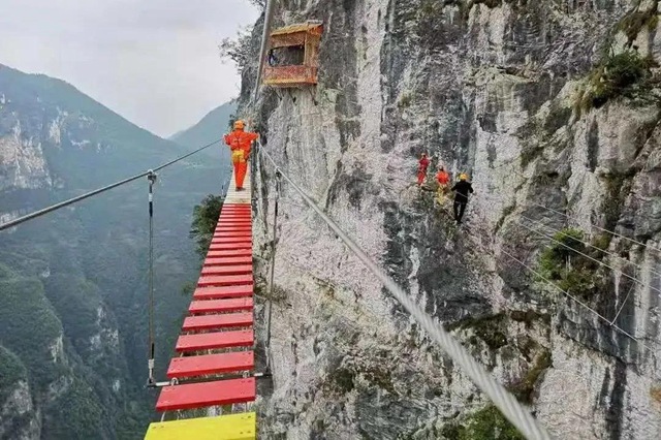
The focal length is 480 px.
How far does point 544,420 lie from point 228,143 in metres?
7.11

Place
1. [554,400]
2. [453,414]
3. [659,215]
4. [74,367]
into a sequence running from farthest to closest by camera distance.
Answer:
[74,367] → [453,414] → [554,400] → [659,215]

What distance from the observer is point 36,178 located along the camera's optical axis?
7788cm

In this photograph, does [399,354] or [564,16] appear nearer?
[564,16]

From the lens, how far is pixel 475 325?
309 inches

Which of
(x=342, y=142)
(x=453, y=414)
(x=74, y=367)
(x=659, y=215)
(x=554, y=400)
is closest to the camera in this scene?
(x=659, y=215)

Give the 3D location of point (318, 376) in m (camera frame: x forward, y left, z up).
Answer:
(9.85, 0.24, -3.18)

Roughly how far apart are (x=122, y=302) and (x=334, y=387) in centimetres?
6135

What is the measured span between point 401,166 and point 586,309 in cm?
407

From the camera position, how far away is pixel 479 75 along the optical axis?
7875mm

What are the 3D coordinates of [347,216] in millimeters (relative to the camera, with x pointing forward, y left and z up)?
(9844, -346, 73)

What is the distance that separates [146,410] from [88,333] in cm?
1347

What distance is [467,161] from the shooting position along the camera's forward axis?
795cm

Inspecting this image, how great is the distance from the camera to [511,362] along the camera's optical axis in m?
7.27

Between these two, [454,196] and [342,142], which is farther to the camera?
[342,142]

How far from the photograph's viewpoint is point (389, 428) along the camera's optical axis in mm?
8516

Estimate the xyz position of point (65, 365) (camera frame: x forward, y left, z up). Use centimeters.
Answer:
(4572, 2500, -1370)

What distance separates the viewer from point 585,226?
625 centimetres

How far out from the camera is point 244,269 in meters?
5.43

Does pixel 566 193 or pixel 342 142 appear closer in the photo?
pixel 566 193

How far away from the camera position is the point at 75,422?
40.5 metres

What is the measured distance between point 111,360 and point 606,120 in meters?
56.7

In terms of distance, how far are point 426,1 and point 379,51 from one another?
1.19 metres
